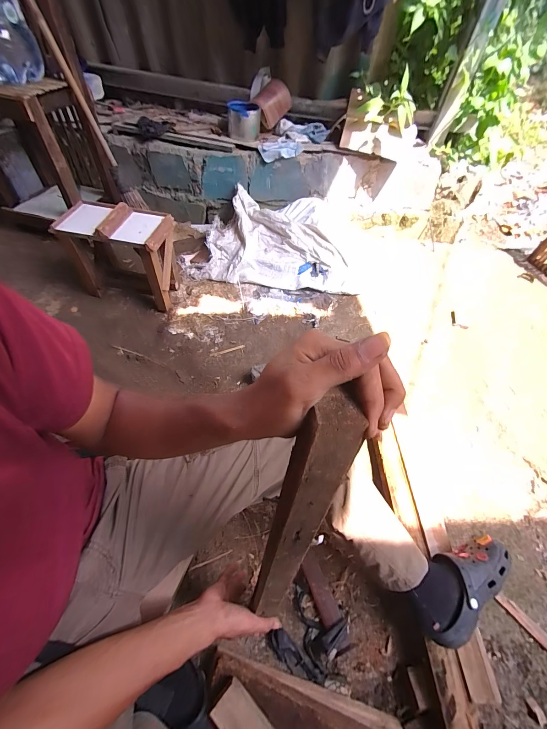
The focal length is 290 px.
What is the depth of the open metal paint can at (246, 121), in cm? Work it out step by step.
Opposite edges: (243, 101), (243, 142)
True span ≈ 19.4 cm
Span in the image = 142 − 101 = 41 px
Depth = focal length × true span / span in the image = 290 × 19.4 / 41 = 137.2 cm
